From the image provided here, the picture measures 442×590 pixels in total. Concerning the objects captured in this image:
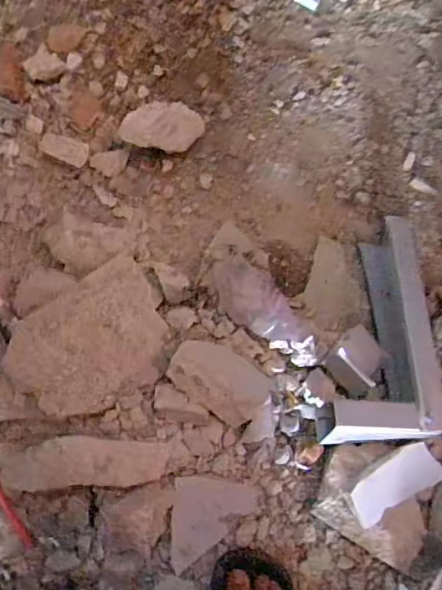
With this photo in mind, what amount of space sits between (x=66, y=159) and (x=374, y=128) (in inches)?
17.94

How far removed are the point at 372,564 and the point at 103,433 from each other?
37.5 cm

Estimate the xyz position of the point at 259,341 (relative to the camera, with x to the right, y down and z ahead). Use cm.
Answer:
(4.9, 6.1, 63.2)

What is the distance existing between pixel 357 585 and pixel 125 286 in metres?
0.48

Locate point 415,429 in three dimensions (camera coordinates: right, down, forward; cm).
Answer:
(22.4, 15.4, 54.8)

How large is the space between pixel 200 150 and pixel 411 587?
0.65 meters

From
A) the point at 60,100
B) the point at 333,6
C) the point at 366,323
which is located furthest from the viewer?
the point at 333,6

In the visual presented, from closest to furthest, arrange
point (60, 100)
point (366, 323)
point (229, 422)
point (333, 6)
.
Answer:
1. point (229, 422)
2. point (366, 323)
3. point (60, 100)
4. point (333, 6)

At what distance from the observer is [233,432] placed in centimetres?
60.4

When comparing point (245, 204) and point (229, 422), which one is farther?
point (245, 204)

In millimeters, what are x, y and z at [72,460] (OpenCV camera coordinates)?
(-163, 182, 530)

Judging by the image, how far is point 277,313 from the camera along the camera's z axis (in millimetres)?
628

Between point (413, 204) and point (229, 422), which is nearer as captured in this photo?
point (229, 422)

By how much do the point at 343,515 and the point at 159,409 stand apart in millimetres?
264

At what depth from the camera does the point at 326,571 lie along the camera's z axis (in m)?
0.59

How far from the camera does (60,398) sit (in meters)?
0.58

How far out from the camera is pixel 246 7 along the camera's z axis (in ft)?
2.62

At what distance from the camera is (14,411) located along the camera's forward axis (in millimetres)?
603

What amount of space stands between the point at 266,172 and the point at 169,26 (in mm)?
258

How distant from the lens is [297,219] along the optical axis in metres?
0.73

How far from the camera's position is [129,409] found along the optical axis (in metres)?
0.60

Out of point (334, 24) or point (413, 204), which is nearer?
point (413, 204)

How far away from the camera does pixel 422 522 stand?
1.916ft
